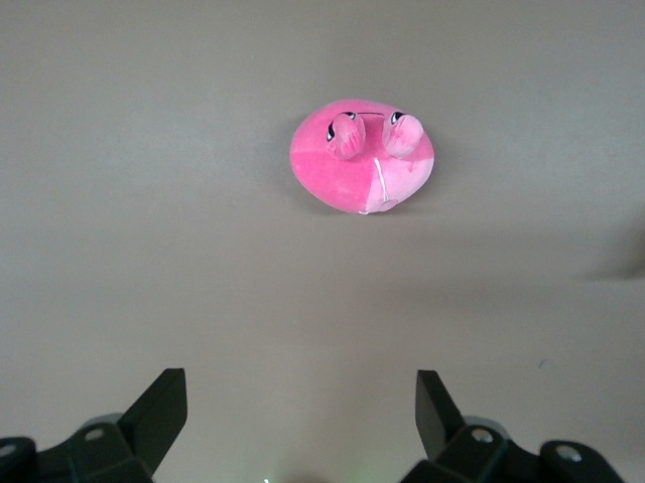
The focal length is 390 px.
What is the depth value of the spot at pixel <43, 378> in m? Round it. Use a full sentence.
Measured from the camera, the spot at pixel <43, 378> is 0.68 metres away.
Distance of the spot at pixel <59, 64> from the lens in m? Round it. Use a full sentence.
From where the picture was taken, the spot at pixel <59, 64> is about 0.59 metres away.
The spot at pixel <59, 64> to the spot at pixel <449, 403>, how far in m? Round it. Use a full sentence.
Measured in 3D, the distance from the spot at pixel <59, 64> to the spot at pixel <449, 403> is 0.73 metres.
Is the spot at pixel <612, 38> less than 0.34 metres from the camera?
No.
